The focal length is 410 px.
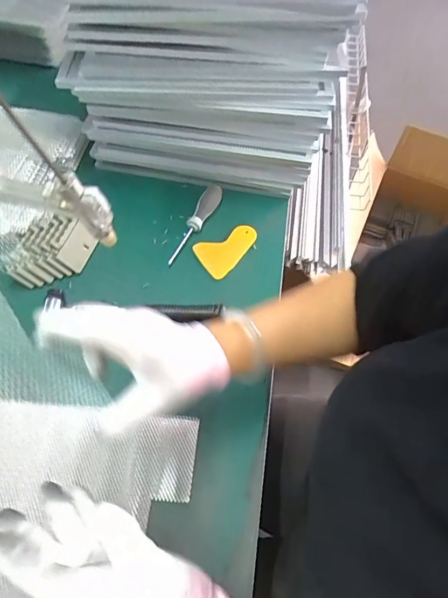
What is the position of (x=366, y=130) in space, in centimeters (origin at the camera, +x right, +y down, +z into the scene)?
(38.1, -45.2, 109.0)

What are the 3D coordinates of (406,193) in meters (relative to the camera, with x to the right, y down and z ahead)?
(0.550, -0.318, 1.229)

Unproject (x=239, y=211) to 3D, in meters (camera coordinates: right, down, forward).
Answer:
(0.026, -0.150, 0.698)

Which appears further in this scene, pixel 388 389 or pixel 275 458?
pixel 275 458

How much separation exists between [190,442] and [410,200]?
109.9cm

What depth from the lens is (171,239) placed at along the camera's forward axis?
2.068ft

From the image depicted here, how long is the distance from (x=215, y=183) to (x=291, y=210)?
13.6cm

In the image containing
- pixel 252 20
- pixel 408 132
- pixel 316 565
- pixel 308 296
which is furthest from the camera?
pixel 408 132

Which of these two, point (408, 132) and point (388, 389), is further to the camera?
point (408, 132)

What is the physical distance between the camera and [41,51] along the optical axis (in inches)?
31.65

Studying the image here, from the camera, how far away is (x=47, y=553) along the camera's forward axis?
293 millimetres

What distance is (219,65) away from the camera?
0.519m

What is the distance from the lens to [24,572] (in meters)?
0.273

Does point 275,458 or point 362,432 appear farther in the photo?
point 275,458

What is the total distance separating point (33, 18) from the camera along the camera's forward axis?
2.737 ft

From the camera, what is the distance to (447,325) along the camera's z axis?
27.0 centimetres

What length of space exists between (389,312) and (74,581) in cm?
31.1

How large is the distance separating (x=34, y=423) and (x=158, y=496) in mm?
171

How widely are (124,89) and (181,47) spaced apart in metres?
0.091

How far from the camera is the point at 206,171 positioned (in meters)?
0.655

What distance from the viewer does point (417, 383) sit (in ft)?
0.909

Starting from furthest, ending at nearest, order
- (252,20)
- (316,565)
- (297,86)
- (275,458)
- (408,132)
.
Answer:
(408,132), (275,458), (297,86), (252,20), (316,565)

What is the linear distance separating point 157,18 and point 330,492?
534 millimetres
